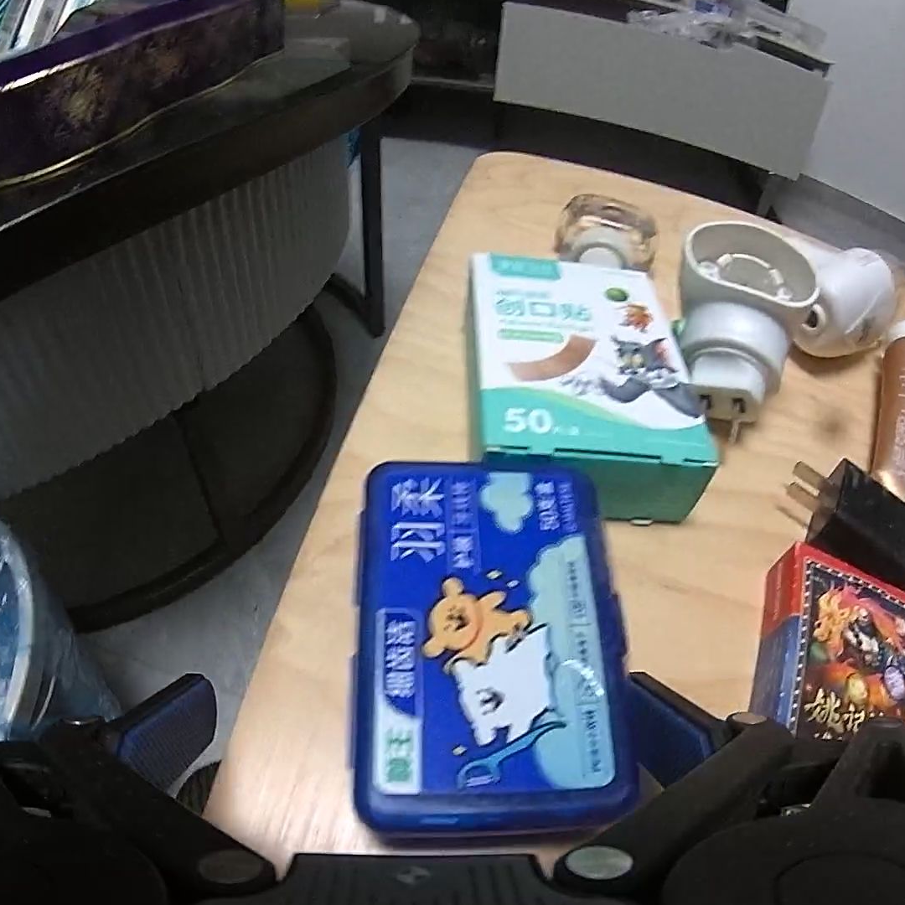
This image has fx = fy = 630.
### Stitching this image onto the right end of a panorama, would the white plug-in housing at <747, 287> sit nearer the stitch line than the far edge?
No.

### Suppose the image is cut in two down the middle and only the left piece is saved. Is the white plug-in housing at <747, 287> in the saved piece?
No.

